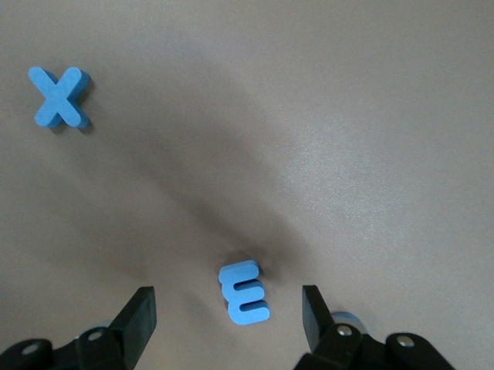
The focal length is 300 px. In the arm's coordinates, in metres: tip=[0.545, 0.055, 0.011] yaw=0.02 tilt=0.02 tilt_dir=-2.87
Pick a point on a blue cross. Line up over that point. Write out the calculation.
Blue cross: pixel (60, 92)
Going straight down, the gripper lands at: (230, 288)
Offset right in the picture ≈ -0.090 m
Offset up in the picture ≈ 0.112 m
Picture right, in the arm's axes = (cos(yaw), sin(yaw)) = (cos(0.02), sin(0.02)) = (1.000, 0.020)
Picture up, in the arm's axes = (-sin(yaw), cos(yaw)) = (-0.020, 1.000)
Move = offset right × picture right + offset up × picture up = -0.090 × (1.000, 0.020) + 0.112 × (-0.020, 1.000) = (-0.092, 0.110) m
Target = tip + move = (0.545, 0.055) + (-0.092, 0.110) = (0.453, 0.165) m
Length of the move = √((-0.092)² + 0.110²) = 0.143 m
Lined up before the move (within 0.02 m)? 0.143 ≥ 0.02, so no
